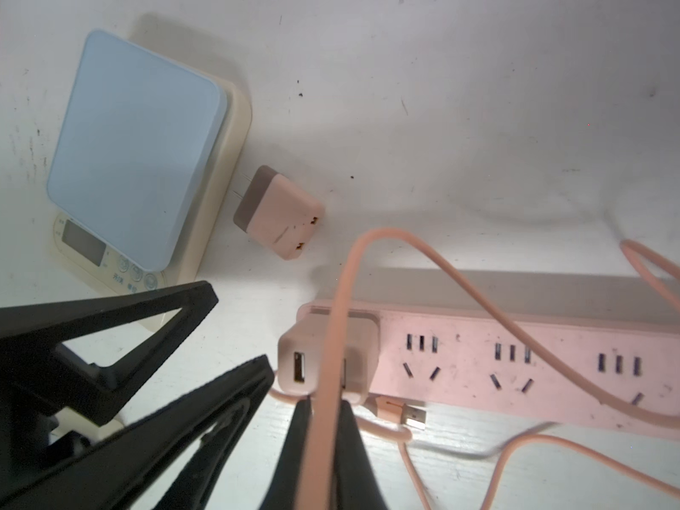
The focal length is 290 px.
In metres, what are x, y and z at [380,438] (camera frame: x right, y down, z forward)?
(0.026, 0.113, 0.190)

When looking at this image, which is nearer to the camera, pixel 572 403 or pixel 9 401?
pixel 9 401

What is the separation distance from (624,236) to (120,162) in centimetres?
30.7

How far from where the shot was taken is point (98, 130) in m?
0.19

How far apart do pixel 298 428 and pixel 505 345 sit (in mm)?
115

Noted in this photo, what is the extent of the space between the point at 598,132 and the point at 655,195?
0.04 metres

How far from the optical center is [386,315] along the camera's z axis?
15.9cm

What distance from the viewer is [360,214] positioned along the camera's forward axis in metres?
0.19

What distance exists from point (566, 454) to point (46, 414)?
0.842ft

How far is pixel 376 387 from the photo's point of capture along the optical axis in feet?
0.53

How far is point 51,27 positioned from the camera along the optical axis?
9.53 inches

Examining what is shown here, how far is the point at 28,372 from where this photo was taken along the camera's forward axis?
0.328 ft

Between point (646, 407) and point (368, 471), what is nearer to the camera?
point (368, 471)

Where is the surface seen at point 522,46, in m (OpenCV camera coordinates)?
(0.101, -0.109, 0.166)

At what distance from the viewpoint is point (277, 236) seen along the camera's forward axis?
0.17 meters

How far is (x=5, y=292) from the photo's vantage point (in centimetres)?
26.7

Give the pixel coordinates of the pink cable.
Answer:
(336, 308)

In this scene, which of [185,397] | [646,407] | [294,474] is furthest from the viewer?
[646,407]
